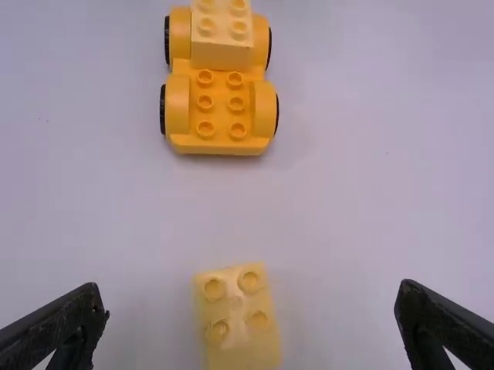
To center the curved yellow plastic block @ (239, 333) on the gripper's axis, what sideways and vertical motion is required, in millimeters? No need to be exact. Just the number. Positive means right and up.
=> (-4, -36)
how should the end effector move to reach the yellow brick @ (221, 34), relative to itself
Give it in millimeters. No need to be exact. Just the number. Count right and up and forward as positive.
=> (-15, 77, 103)
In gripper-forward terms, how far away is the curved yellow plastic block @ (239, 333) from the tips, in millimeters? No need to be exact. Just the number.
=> 16
